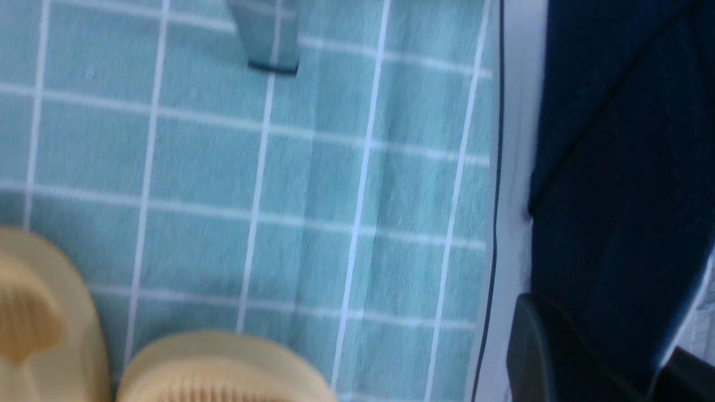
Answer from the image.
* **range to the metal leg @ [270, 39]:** 0.224 m
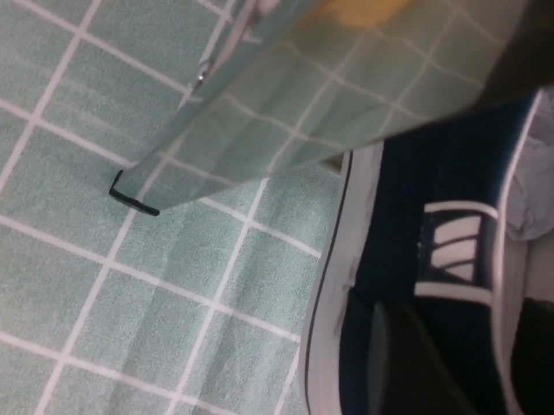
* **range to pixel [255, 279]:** 0.231 m
